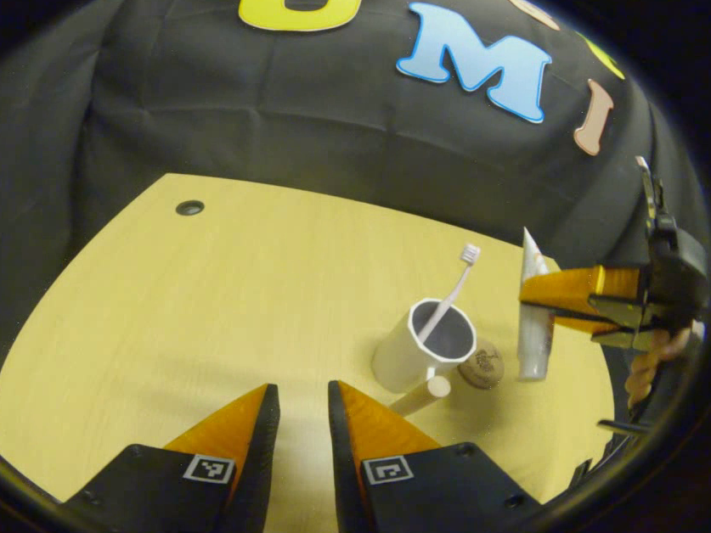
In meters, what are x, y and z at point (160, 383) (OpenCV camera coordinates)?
(-0.196, 0.141, 0.203)

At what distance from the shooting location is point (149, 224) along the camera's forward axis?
15.04 inches

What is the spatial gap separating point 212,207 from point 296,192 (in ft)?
0.68

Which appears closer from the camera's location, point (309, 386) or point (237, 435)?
point (237, 435)

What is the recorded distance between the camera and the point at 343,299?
0.38 m

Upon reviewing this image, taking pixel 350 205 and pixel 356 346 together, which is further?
pixel 350 205

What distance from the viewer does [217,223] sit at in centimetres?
43.6

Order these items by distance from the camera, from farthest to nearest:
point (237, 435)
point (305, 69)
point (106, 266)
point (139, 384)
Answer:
point (305, 69) > point (106, 266) > point (139, 384) > point (237, 435)

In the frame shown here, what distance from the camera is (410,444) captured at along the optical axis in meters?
0.08

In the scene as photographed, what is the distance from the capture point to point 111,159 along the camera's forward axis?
0.48 metres

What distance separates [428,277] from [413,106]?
0.44 metres

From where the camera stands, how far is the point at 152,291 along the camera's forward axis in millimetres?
286

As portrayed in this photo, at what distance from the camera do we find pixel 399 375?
26.8 centimetres

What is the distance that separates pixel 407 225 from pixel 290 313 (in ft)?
1.28

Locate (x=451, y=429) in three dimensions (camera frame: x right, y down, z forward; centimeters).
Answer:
(13.2, 22.2, 26.6)

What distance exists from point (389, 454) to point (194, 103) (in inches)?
30.07

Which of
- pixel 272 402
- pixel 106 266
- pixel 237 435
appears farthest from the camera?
pixel 106 266

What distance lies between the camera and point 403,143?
57.4cm

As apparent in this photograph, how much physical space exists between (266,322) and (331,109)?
0.53 metres

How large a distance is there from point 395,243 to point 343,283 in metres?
0.18

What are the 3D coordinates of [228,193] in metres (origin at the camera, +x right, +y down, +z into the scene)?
(-0.271, -0.184, 0.525)

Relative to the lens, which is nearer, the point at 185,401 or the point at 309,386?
the point at 185,401

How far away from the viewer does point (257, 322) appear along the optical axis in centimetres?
31.0
